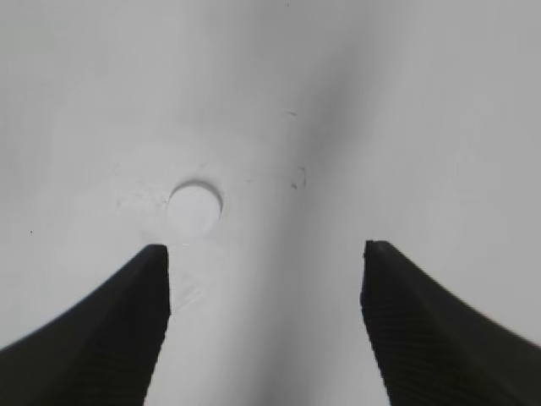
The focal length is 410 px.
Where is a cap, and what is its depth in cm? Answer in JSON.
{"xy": [195, 205], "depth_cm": 30.7}
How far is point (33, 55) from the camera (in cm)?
27.9
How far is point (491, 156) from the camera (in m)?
0.327
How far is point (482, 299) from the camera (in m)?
0.349
